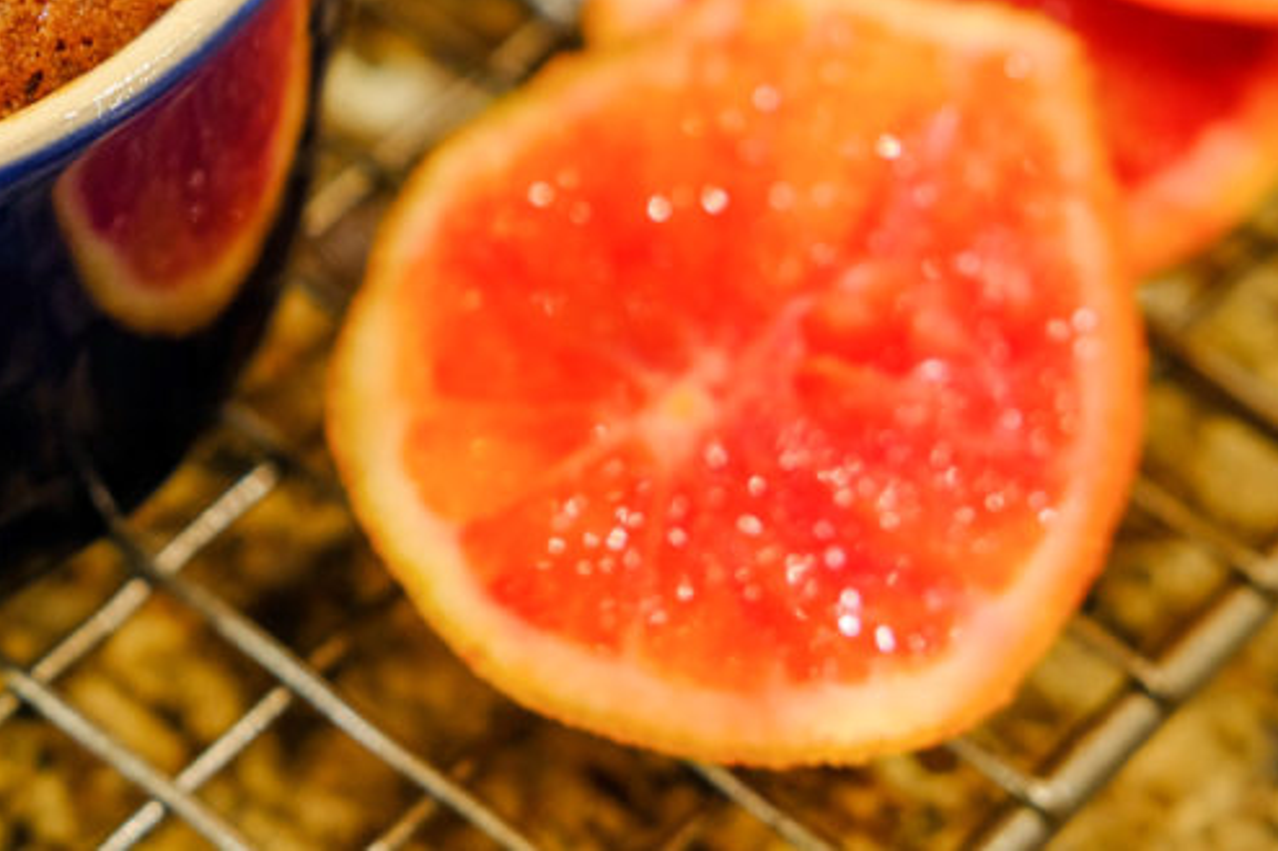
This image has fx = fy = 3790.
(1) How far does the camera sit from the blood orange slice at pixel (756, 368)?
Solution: 27.0 centimeters.
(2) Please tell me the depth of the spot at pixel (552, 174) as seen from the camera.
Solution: 28.0 centimeters.
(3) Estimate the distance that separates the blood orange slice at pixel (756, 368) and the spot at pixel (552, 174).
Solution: 2.1 centimeters.
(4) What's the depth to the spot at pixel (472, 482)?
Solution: 26.4 centimeters.
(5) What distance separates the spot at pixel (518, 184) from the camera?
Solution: 28.0 centimeters.
